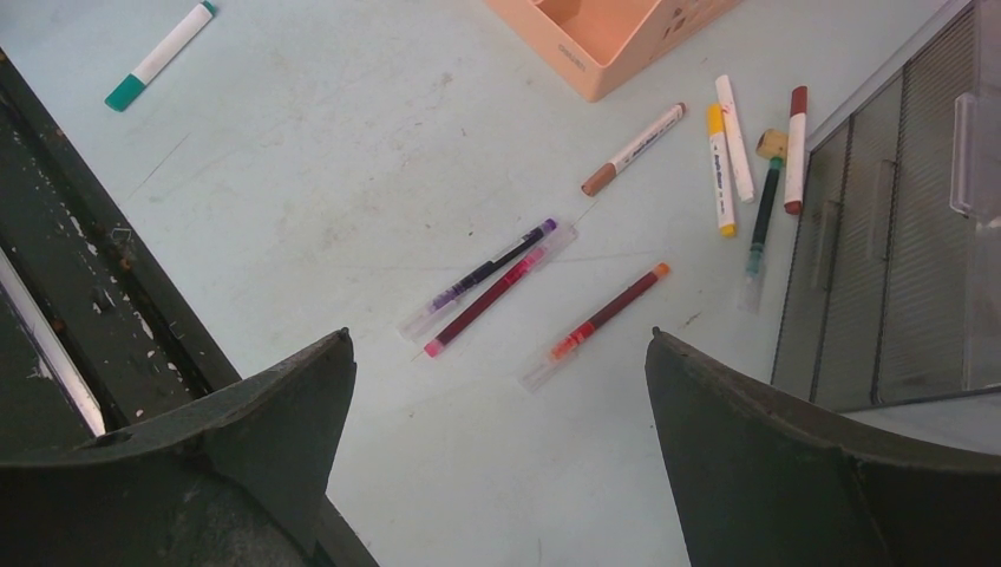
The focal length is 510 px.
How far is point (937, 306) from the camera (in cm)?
23.4
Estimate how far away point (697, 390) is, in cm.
11.0
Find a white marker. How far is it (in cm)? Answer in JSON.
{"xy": [724, 91], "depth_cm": 44.1}
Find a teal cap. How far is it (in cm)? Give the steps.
Position in the image: (130, 88)
Endpoints: (111, 107), (138, 79)
Size in the image = √((138 - 111)² + (107 - 79)²) = 39 px
Physical size ≈ 3.0 cm
Distance from the camera = focal length × physical size / size in the image = 510 × 3.0 / 39 = 39.2 cm
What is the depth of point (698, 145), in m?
0.430
